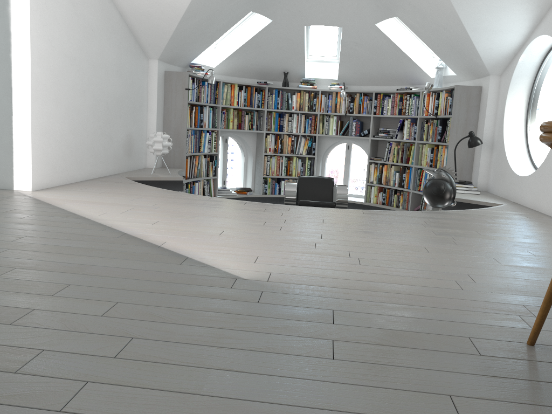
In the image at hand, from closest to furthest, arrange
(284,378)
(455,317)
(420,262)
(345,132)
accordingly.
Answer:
1. (284,378)
2. (455,317)
3. (420,262)
4. (345,132)

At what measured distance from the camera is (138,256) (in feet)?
7.68

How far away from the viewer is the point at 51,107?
4300 mm

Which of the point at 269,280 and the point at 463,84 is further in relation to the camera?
the point at 463,84

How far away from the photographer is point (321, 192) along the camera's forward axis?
660cm

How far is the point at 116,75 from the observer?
18.2ft

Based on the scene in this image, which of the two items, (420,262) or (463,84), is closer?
(420,262)

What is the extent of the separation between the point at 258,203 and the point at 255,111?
4285 mm

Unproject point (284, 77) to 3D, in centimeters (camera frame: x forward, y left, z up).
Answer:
(824, -15, 199)

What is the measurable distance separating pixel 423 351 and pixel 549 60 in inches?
728

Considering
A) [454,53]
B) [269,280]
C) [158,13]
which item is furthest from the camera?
[454,53]

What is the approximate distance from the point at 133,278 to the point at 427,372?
1.24 meters

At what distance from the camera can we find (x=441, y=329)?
5.50 feet

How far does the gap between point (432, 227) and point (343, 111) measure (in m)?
4.97

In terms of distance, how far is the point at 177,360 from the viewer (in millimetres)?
1351

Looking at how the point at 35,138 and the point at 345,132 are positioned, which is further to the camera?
the point at 345,132

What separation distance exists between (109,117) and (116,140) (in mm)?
321

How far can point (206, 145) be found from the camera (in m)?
7.48

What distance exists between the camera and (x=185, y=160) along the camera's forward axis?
687cm

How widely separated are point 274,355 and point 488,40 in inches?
200

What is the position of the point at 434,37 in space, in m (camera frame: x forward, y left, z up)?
(6.16, -2.04, 2.00)

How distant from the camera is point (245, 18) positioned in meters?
7.28

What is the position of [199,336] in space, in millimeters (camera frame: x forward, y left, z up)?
(1509, 243, -455)
